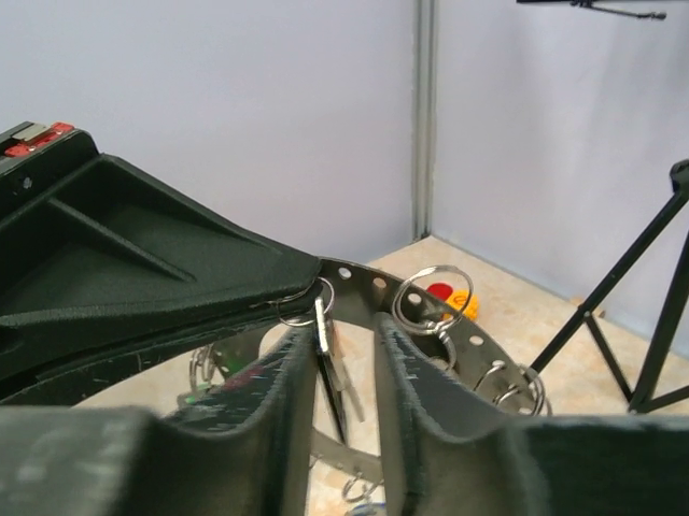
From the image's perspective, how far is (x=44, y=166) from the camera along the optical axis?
13.6cm

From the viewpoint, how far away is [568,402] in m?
0.55

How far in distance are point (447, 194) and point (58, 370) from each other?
0.85 metres

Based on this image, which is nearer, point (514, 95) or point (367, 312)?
point (367, 312)

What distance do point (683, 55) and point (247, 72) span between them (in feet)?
1.81

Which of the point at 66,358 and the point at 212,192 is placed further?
the point at 212,192

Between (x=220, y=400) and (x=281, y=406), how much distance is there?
11 mm

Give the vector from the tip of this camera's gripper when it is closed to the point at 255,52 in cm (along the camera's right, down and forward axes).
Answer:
(-12.5, -31.1, 50.7)

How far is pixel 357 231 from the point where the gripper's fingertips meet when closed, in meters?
0.76

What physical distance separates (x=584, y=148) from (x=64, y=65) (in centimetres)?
68.2

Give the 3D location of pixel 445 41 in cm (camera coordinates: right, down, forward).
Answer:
(17.2, -37.0, 78.8)

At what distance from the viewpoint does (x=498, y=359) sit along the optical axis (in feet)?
0.46

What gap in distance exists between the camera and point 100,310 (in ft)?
0.39

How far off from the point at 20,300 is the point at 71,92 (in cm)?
52.3

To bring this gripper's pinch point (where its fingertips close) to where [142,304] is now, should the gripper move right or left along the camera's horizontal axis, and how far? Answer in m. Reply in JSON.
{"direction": "left", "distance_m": 0.054}

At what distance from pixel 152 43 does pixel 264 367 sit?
1.969ft

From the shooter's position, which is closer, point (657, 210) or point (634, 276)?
point (657, 210)

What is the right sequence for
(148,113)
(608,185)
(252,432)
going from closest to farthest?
(252,432)
(148,113)
(608,185)

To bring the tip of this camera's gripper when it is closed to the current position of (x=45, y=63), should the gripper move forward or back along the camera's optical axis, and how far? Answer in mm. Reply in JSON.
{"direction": "forward", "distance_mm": 376}

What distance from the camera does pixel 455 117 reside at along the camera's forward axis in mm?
825

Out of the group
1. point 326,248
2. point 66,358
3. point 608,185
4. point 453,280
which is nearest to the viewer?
point 66,358

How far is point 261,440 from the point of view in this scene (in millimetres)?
67

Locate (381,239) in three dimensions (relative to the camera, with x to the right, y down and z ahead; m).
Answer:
(0.076, -0.038, 0.944)

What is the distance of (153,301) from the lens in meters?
0.13

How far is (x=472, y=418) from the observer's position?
71 millimetres

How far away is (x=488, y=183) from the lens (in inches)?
32.25

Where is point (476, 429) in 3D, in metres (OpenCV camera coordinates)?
(0.019, 0.025, 0.066)
